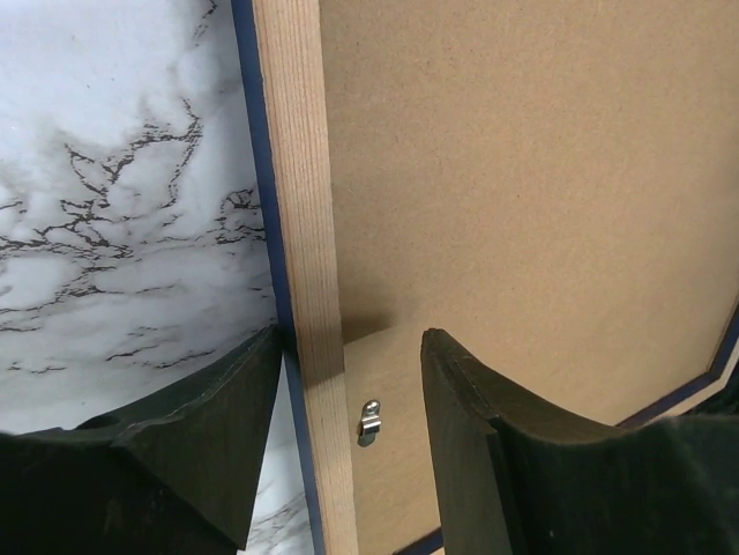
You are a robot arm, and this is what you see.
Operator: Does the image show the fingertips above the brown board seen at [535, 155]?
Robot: No.
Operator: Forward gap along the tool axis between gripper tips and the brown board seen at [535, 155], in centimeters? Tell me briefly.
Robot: The brown board: 6.2 cm.
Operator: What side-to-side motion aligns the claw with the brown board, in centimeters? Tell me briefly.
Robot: Around 6.7 cm right.
